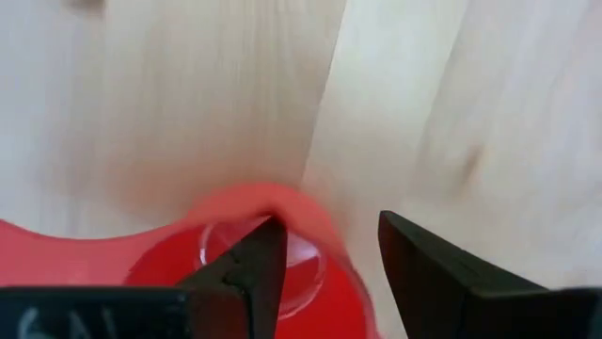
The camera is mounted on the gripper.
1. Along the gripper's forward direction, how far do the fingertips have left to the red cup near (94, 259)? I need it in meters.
0.029 meters
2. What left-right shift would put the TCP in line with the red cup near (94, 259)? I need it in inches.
4.5 inches to the left
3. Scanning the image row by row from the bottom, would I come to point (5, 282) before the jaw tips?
yes
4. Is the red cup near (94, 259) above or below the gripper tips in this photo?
below
